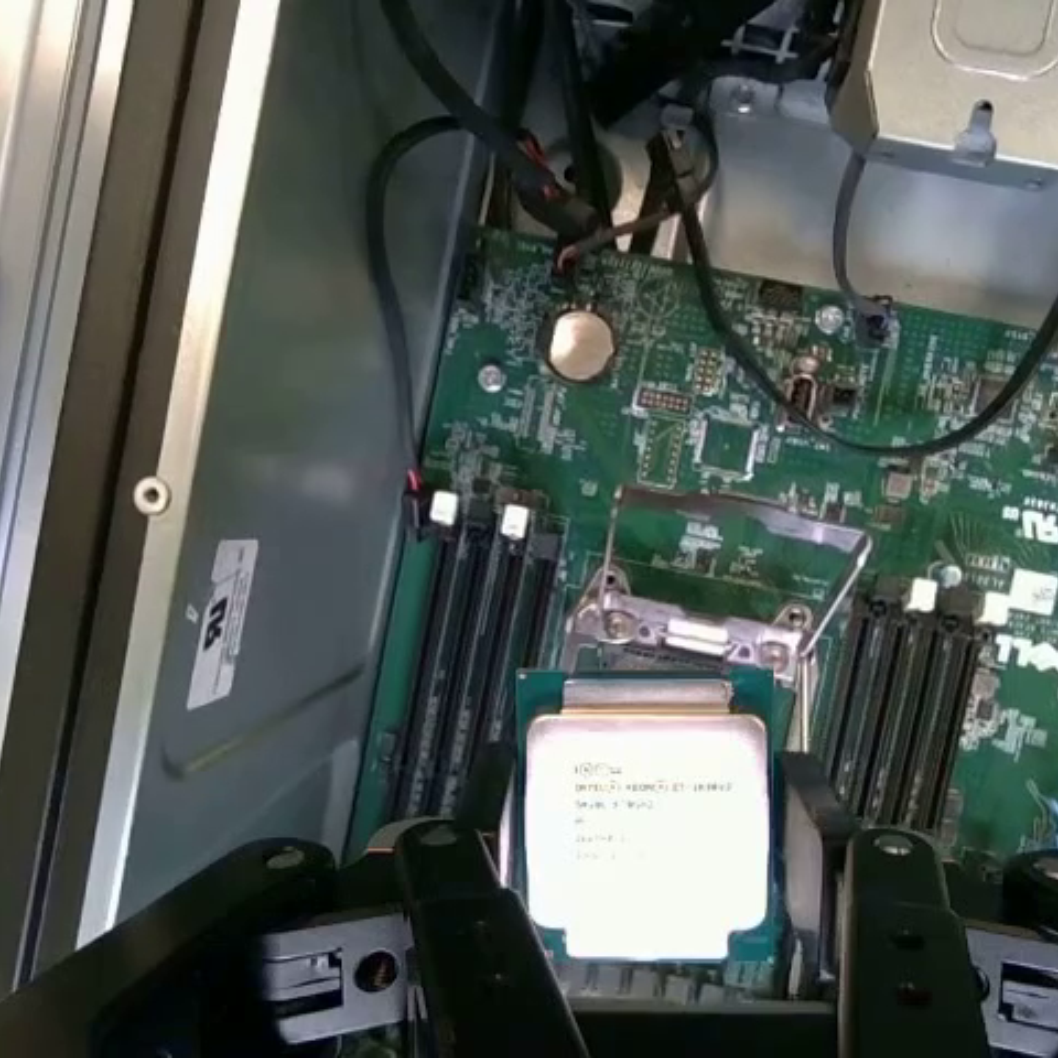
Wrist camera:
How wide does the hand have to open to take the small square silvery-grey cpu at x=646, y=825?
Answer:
Roughly 3.9cm.
